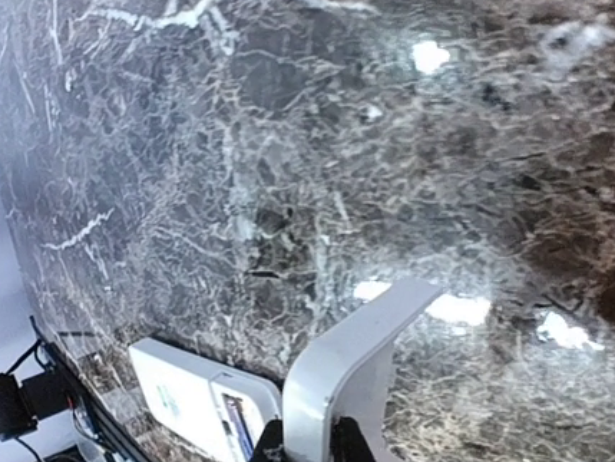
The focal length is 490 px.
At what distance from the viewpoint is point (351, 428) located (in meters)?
0.088

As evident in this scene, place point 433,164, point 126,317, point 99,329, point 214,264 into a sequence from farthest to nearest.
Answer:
point 99,329 → point 126,317 → point 214,264 → point 433,164

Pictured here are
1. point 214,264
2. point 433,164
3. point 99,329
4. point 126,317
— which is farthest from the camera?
point 99,329

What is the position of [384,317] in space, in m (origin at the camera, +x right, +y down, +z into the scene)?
(0.014, 0.016, 0.090)

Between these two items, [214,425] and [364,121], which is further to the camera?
[214,425]

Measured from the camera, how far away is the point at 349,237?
14.6 centimetres

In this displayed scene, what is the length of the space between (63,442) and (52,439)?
0.025 meters

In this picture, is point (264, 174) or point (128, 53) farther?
point (128, 53)

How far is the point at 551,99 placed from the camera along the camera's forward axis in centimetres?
9.1

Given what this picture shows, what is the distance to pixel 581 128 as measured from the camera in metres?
0.088

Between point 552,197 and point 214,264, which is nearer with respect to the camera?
point 552,197

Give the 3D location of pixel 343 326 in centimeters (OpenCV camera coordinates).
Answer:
(0.6, 1.7, 8.7)

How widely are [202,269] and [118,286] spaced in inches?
5.20

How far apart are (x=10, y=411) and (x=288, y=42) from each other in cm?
62.8

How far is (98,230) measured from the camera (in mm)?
318

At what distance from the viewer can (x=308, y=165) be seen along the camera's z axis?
0.493 ft

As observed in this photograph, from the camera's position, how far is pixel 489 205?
110mm

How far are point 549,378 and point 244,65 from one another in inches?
5.25

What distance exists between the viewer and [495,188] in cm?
10.7

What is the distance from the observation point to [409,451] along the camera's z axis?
0.155m

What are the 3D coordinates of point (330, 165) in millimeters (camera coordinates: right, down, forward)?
(7, -19, 143)

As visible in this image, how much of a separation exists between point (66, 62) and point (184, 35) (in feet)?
0.535

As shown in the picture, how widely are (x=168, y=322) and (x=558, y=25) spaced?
0.796ft
